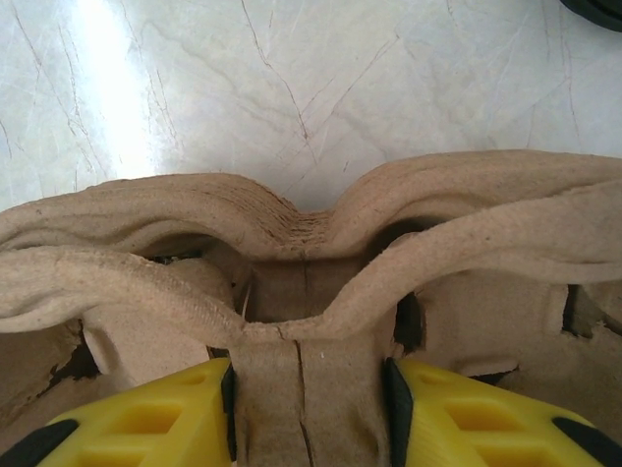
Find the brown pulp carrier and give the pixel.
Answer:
[304,237]

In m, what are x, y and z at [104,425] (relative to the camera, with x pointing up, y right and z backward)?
(-0.031, -0.034, -0.062)

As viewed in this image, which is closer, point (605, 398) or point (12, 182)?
point (605, 398)

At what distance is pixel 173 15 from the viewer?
0.171m

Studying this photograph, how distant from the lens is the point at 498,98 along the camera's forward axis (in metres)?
0.171

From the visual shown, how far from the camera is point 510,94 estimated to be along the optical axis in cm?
17.0

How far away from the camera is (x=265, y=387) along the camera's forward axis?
7.6 centimetres

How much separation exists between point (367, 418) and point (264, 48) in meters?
0.156

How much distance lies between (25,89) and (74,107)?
0.082 feet

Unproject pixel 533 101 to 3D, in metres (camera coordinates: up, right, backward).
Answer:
(0.058, 0.098, -0.170)

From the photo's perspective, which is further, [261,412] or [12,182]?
[12,182]

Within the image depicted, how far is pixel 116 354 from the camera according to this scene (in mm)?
110

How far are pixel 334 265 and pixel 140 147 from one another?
0.143 m

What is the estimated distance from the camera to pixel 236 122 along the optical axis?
180 mm

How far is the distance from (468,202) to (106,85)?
0.177m

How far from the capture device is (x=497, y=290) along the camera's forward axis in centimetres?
10.5

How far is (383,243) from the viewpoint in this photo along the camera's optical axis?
0.271 feet
